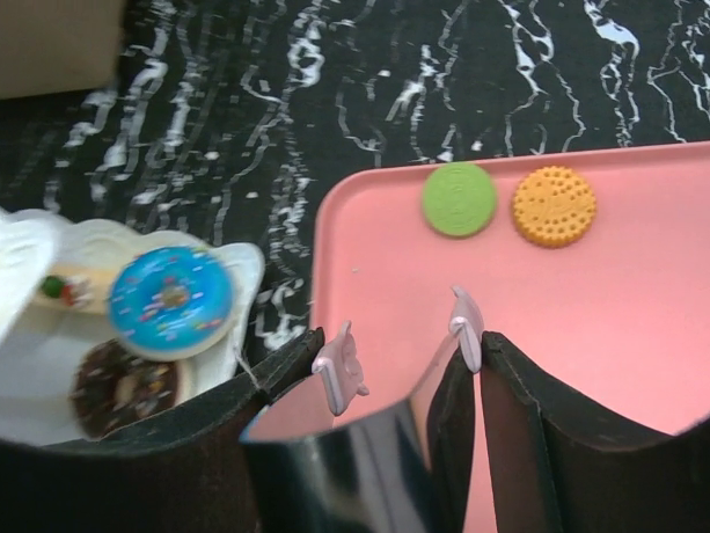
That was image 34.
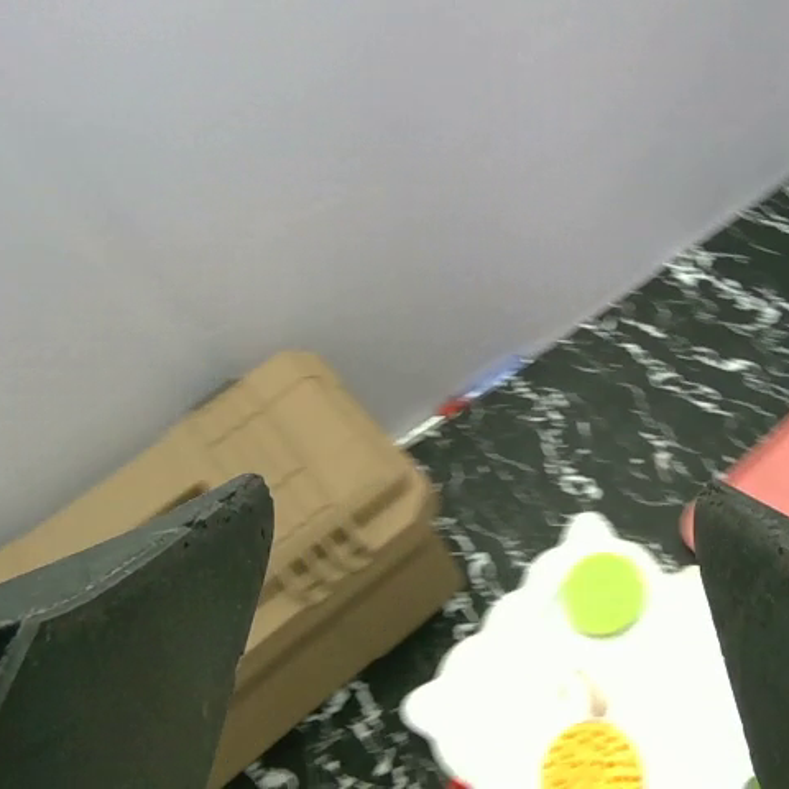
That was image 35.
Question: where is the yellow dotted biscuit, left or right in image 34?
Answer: right

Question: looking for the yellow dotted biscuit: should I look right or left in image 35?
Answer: right

